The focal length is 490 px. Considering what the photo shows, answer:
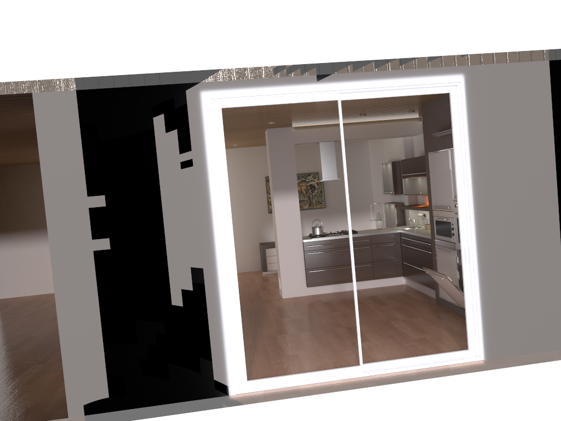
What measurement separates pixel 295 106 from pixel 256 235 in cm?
524

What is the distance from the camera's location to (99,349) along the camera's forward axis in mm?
4073

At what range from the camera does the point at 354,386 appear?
4353 millimetres

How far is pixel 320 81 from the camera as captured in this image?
166 inches

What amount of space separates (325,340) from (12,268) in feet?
24.8

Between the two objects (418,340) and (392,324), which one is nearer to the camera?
(418,340)

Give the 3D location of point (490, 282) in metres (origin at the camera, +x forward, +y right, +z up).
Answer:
(4.47, 1.93, -0.66)

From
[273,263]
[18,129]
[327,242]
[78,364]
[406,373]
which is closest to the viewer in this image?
[78,364]

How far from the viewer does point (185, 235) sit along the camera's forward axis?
13.5 feet

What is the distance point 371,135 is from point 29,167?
699cm

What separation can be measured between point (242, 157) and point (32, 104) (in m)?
6.29

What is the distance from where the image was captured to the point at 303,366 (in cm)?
474

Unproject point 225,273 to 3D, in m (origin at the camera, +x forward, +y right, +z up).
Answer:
(4.18, -0.47, -0.54)

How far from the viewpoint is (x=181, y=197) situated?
13.5 feet

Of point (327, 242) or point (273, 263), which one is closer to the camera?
point (327, 242)

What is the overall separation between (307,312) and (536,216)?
10.9 feet

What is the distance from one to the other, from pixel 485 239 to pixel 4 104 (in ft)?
14.7

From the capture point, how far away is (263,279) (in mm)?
9507

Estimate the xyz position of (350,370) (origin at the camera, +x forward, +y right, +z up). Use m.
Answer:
(4.37, 0.63, -1.44)

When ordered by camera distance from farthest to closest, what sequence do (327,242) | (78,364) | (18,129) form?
(327,242) → (18,129) → (78,364)

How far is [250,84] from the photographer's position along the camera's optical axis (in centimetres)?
415

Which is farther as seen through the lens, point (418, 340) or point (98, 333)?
point (418, 340)

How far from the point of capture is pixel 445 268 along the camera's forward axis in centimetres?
627
